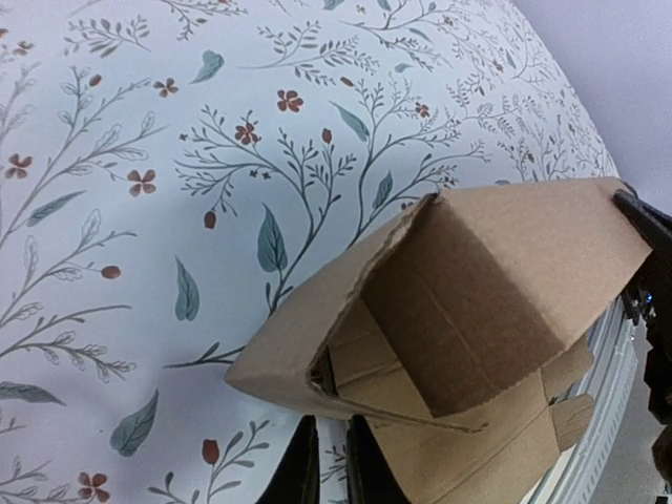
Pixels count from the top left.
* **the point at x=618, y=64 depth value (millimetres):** 418
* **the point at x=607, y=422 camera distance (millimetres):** 277
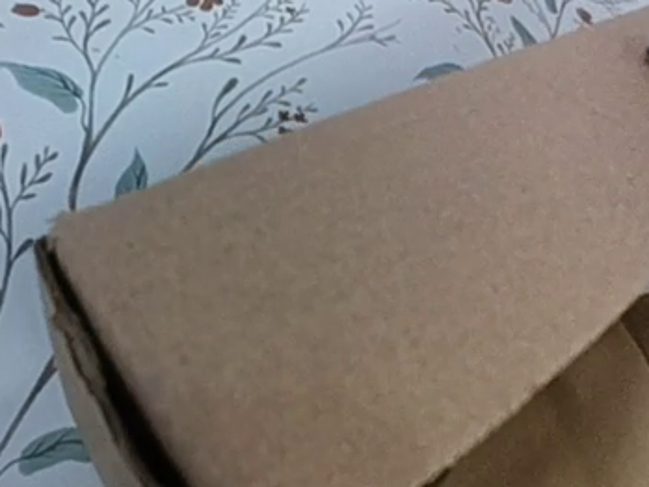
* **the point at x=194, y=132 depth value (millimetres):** 185
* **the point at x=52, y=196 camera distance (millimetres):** 161
